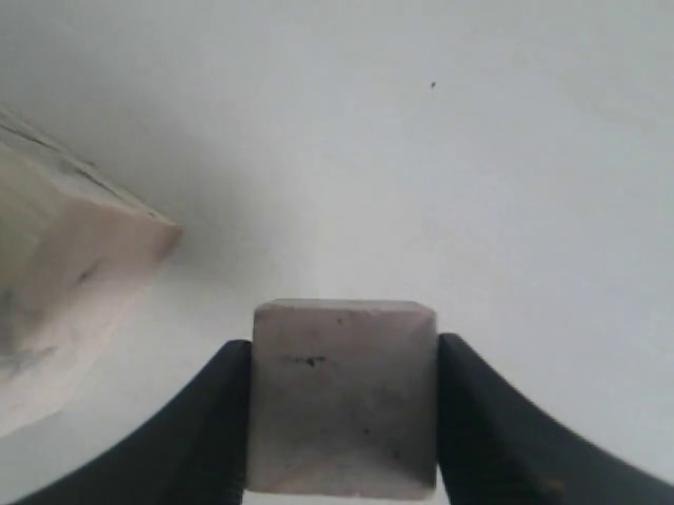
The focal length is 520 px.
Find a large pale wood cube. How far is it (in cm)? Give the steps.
Position in the image: (342, 426)
Edges: (250, 398), (435, 400)
Span in pixels = √((435 − 250)² + (400 − 398)²) = 185 px
Physical span ≈ 3.4 cm
Distance = focal length × physical span / span in pixels = 520 × 3.4 / 185 = 9.6 cm
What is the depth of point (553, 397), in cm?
17.8
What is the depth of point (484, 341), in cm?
17.9
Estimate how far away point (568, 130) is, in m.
0.180
